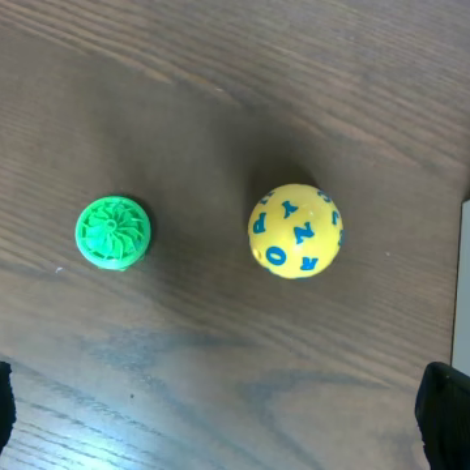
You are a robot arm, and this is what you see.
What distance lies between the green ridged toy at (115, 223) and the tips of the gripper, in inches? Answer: 8.4
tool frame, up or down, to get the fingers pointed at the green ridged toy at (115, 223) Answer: down
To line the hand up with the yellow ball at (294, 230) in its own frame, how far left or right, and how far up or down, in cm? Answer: right 5.4, down 4.3
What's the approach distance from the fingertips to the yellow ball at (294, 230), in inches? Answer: 6.7
